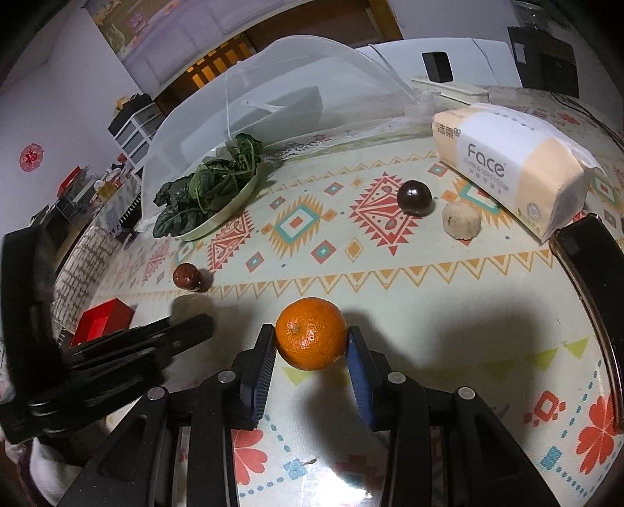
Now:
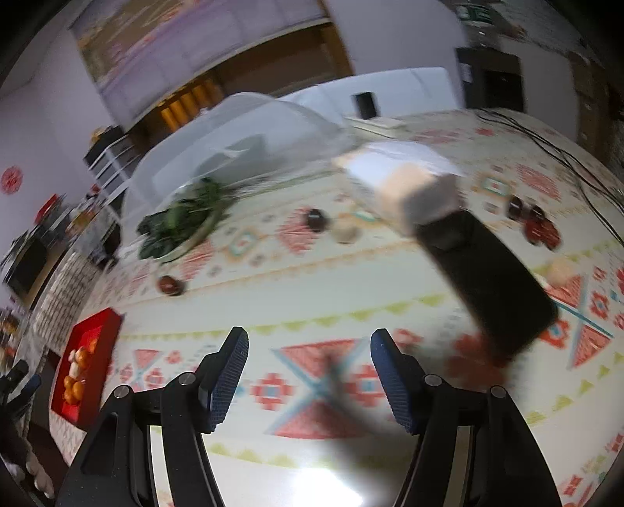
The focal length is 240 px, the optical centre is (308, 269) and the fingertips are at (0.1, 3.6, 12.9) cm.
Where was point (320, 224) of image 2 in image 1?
[418, 204]
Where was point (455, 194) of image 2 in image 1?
[586, 193]
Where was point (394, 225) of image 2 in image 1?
[526, 222]
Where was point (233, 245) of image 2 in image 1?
[283, 223]
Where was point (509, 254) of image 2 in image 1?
out of view
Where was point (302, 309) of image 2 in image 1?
[408, 348]
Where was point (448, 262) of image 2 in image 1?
[597, 293]
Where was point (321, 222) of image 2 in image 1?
[421, 201]
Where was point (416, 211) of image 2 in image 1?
[562, 209]
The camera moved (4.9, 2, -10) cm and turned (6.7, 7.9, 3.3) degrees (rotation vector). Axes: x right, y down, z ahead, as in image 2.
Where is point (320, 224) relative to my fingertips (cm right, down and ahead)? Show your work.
Match in image 1: (418, 204)
Lens distortion: too large to triangulate
Depth by eye: about 28.1 cm
Right of the camera = (x - centre x) * depth / focal length = (320 - 308) * 28.1 / 240 = 1.4 cm
Down from the camera = (y - centre y) * depth / focal length = (224 - 269) * 28.1 / 240 = -5.3 cm
From the fingertips = (right, down, depth) - fingertips = (1.4, -5.3, 28.1) - (0.1, 3.6, 12.9) = (1.3, -8.9, 15.2) cm
Would closing now pinch that exact spot? no
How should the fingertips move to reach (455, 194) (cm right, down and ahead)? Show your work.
Match in image 1: (586, 193)
Lens distortion: too large to triangulate
Depth by eye: about 21.9 cm
Right of the camera: about 16.3 cm
Down from the camera: about -8.3 cm
From the fingertips = (right, down, depth) - fingertips = (16.3, -8.3, 21.9) - (0.1, 3.6, 12.9) = (16.2, -11.9, 9.0) cm
Would closing now pinch that exact spot? no
